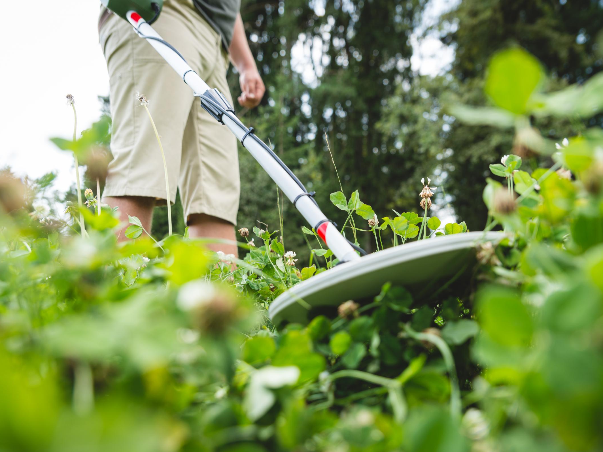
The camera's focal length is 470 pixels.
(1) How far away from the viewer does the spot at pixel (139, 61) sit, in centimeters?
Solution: approx. 119.8 cm
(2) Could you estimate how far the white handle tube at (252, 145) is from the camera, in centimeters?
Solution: approx. 84.0 cm
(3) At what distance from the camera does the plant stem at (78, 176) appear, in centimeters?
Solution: approx. 60.1 cm
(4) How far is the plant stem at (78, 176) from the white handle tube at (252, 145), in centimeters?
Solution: approx. 32.0 cm
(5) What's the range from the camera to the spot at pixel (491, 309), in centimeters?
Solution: approx. 32.4 cm
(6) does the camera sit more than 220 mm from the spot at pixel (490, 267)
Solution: yes
